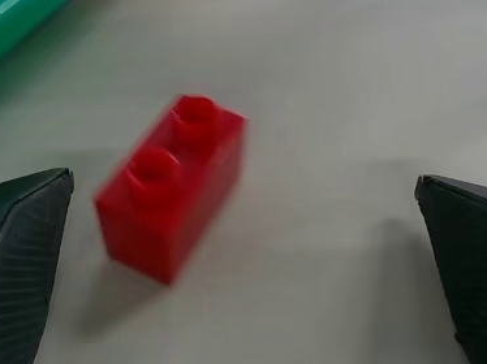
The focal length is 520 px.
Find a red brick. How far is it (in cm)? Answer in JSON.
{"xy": [169, 185], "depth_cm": 9.6}
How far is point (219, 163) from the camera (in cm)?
10.7
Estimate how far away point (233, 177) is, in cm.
12.3
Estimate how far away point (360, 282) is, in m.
0.11
